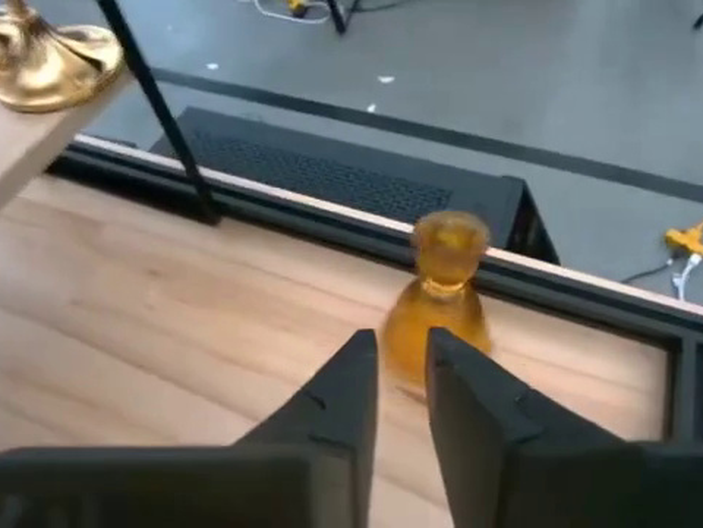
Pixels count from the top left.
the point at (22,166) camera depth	0.22 meters
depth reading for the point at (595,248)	1.30 meters
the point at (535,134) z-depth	1.56 meters
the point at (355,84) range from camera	1.79 meters
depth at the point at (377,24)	1.99 meters
